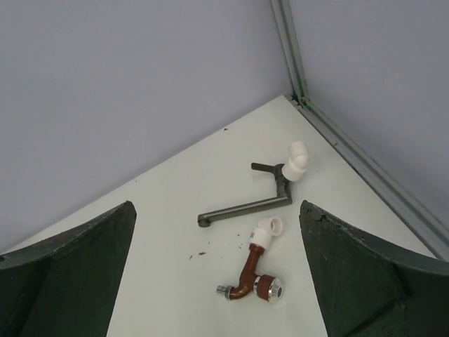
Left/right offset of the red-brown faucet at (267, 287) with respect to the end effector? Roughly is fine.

right: 7 centimetres

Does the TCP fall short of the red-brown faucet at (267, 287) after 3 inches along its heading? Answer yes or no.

no

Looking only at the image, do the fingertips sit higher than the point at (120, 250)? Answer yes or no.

yes

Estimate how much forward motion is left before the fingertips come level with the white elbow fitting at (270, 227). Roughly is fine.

15 centimetres

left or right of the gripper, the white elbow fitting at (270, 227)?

right

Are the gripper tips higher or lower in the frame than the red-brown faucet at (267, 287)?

higher

